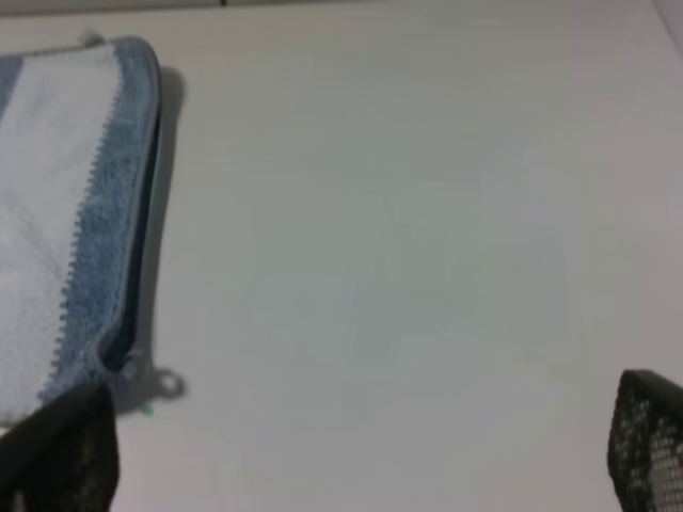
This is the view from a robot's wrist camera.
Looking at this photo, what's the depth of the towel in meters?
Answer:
0.468
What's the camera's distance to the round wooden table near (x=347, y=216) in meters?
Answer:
Round wooden table not visible.
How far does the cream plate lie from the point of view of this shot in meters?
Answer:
Not in view.
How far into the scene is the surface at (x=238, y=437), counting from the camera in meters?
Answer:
0.392
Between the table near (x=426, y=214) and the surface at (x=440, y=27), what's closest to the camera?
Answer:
table near (x=426, y=214)
